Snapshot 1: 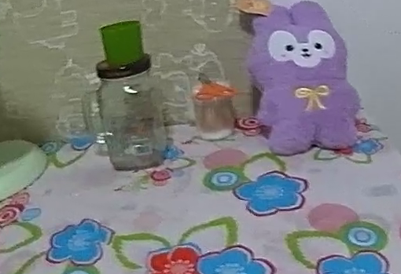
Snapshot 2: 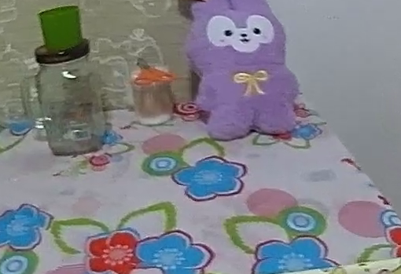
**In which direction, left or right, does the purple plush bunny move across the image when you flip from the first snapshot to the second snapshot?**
left

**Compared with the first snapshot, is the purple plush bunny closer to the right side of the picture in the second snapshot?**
no

